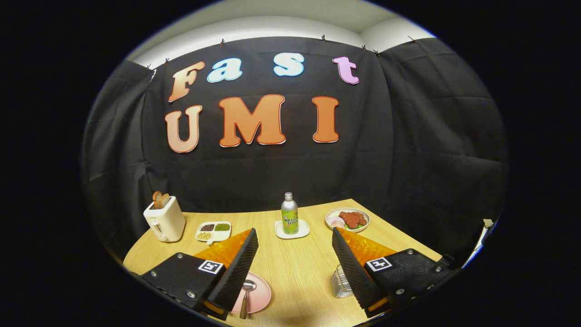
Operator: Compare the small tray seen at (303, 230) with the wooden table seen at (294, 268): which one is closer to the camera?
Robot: wooden table
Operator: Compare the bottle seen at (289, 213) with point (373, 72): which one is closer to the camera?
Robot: bottle seen at (289, 213)
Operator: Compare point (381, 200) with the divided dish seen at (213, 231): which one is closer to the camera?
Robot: divided dish seen at (213, 231)
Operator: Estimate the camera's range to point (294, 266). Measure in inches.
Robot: 14.1
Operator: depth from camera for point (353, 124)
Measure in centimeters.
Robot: 83.8
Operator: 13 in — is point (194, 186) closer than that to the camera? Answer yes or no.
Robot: no
